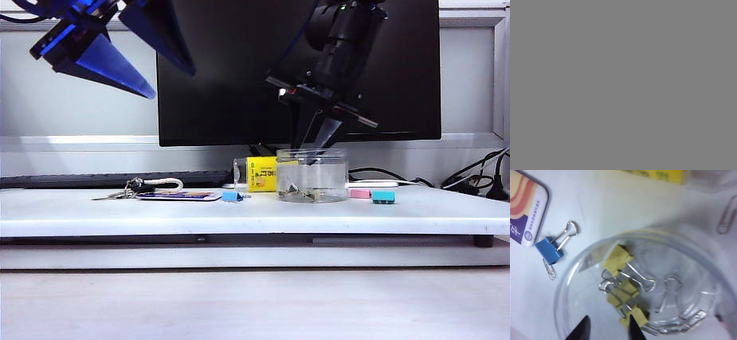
| range to the box at (581, 276) (millimetres) | 167 |
| lateral correction for the box at (581, 276) | left |
